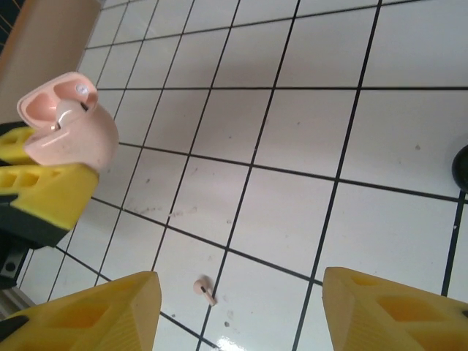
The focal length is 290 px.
If the white tile near column 283, row 210 switched sides relative to the gripper, would it end up on the camera's right? No
If a tag for the gripper must sit beside it facing away from the white tile near column 283, row 210, should it go on the gripper's right or left side? Left
